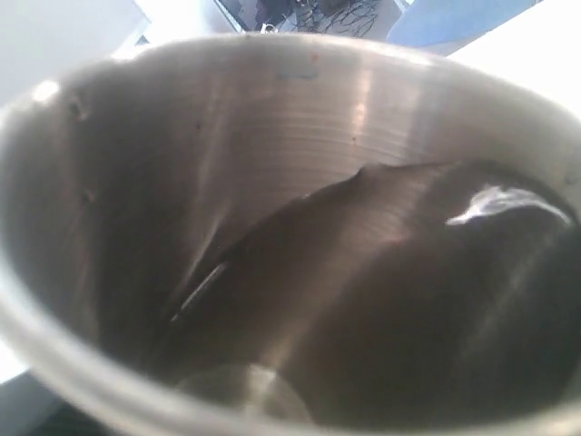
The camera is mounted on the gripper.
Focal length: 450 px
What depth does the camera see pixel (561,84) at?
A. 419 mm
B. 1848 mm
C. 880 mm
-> A
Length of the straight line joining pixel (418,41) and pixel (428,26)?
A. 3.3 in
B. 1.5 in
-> B
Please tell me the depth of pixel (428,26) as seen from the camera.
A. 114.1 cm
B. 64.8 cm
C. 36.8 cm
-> A
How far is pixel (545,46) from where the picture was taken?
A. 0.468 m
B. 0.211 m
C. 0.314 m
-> A
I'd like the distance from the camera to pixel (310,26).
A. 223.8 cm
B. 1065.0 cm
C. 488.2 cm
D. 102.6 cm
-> A
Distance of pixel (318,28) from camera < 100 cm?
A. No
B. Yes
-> A
